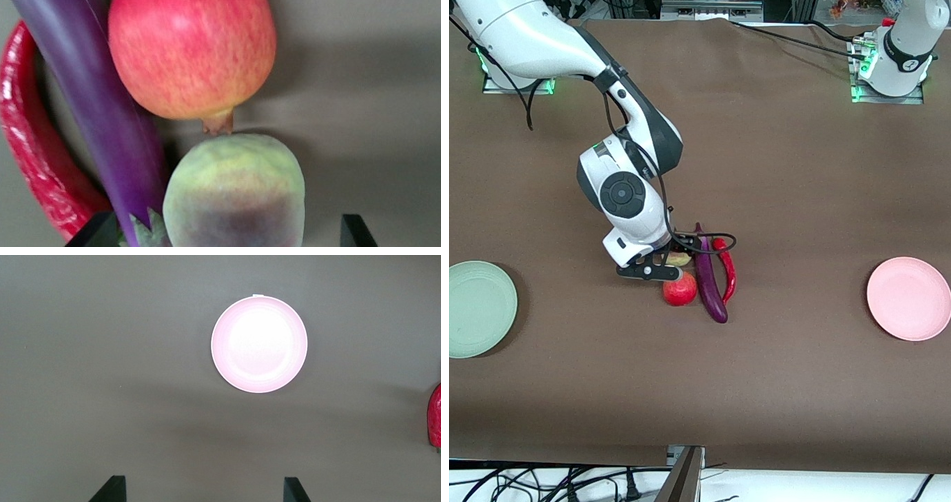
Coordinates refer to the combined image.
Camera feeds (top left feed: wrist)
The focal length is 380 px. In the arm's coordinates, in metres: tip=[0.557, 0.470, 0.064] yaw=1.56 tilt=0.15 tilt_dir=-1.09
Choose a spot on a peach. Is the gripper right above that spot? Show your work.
Peach: pixel (234, 211)
Going straight down, the gripper lands at: (233, 216)
Offset right in the picture: about 0.000 m
Offset up in the picture: about 0.003 m
Picture right, in the arm's axes = (cos(yaw), sin(yaw)) = (cos(1.56), sin(1.56)) = (0.011, 1.000)
Picture up, in the arm's axes = (-sin(yaw), cos(yaw)) = (-1.000, 0.011)
Move = offset right * picture right + offset up * picture up = 0.000 * (0.011, 1.000) + 0.003 * (-1.000, 0.011) = (-0.003, 0.000) m
Target = tip + move = (0.557, 0.470) + (-0.003, 0.000) = (0.554, 0.470) m
Distance to move = sqrt((-0.003)^2 + 0.000^2) = 0.003 m
Lined up (within 0.02 m)? 0.003 < 0.02, so yes
